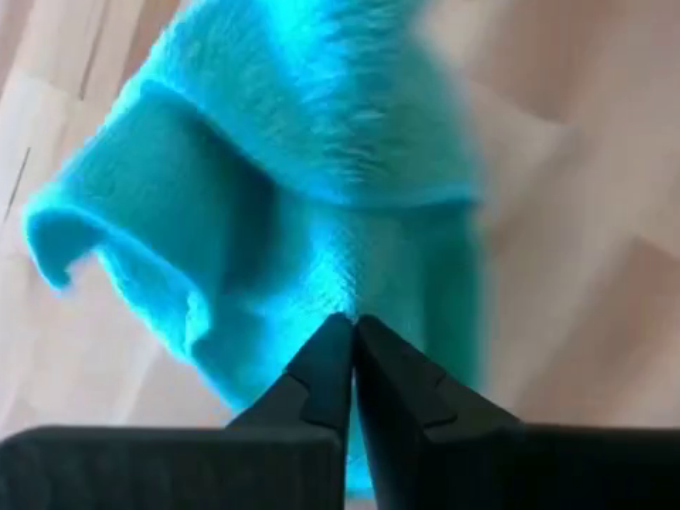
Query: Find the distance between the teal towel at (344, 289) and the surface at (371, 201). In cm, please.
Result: 2.4 cm
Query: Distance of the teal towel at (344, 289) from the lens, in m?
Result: 0.113 m
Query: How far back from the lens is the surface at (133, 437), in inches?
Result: 1.3 in
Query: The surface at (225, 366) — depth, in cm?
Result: 13.3 cm
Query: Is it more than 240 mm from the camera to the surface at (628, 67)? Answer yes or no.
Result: No
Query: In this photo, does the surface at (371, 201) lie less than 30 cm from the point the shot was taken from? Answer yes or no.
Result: Yes
